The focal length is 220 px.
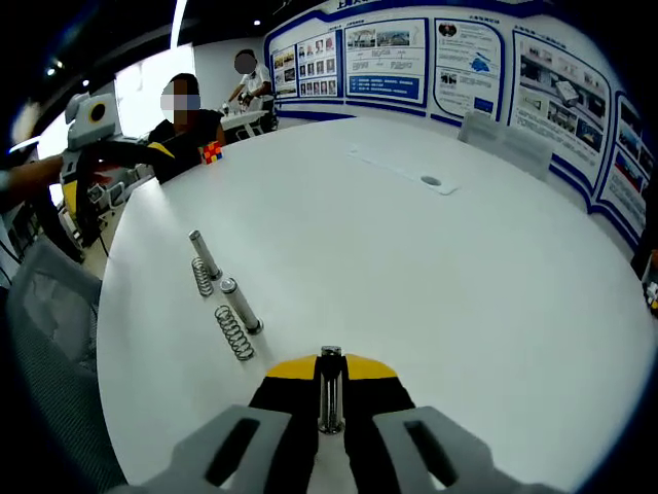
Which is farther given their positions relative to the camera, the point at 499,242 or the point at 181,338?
the point at 499,242

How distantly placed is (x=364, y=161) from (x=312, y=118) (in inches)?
130.42

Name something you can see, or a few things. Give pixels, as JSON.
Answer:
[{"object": "short grey metal pin", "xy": [329, 396]}]

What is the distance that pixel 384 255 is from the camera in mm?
225

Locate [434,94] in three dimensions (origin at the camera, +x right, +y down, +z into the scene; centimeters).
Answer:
(96.9, -152.9, 148.0)

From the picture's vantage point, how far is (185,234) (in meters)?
0.269

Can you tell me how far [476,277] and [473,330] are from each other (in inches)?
2.69

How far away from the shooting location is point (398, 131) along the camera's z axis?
72.6 cm

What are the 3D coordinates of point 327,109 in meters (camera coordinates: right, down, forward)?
(-0.077, -2.126, 2.678)

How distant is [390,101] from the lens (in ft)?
6.234

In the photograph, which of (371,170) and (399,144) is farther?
(399,144)

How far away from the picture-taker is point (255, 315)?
0.175 m

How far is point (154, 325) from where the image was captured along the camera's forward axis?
15.8cm

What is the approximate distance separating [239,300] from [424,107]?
2.344 meters

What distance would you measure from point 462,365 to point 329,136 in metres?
0.689

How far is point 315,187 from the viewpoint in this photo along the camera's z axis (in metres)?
0.344

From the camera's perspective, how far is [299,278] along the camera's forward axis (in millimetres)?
205

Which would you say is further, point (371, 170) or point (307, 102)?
point (307, 102)
